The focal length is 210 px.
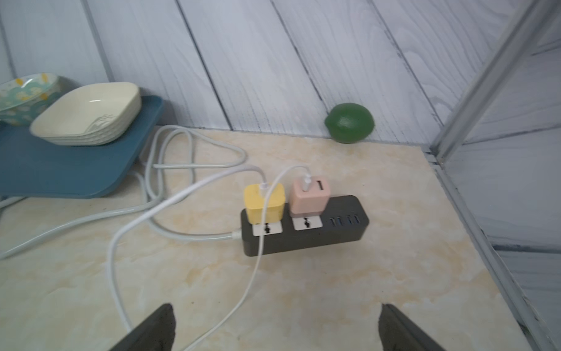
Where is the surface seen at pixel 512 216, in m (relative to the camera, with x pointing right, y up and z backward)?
(0.300, -0.050, -0.268)

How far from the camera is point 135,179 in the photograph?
306 mm

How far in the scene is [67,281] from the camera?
0.215m

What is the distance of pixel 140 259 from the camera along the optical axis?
0.763 feet

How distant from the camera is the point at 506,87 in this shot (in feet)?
0.948

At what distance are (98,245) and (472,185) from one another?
0.526 m

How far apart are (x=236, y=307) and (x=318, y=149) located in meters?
0.260

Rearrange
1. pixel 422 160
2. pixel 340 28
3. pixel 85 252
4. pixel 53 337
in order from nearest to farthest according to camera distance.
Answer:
pixel 53 337
pixel 85 252
pixel 340 28
pixel 422 160

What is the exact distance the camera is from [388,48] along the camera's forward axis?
311 mm

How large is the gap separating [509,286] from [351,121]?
0.274 metres

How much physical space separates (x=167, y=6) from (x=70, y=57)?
0.231 meters

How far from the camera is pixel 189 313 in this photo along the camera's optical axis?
200 mm

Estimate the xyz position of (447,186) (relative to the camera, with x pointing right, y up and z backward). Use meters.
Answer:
(0.272, -0.018, -0.339)

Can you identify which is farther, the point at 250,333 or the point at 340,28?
the point at 340,28

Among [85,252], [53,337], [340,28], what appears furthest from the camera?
[340,28]

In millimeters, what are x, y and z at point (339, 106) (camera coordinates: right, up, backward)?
(99, 107, -354)

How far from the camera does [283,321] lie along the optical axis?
19.9 cm

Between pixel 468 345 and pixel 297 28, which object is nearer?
pixel 468 345

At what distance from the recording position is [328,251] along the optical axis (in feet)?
0.808

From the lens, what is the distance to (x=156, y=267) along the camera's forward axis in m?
0.228

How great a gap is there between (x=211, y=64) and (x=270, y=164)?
0.188 metres

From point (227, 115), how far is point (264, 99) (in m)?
0.082

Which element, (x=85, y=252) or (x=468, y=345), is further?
(x=85, y=252)
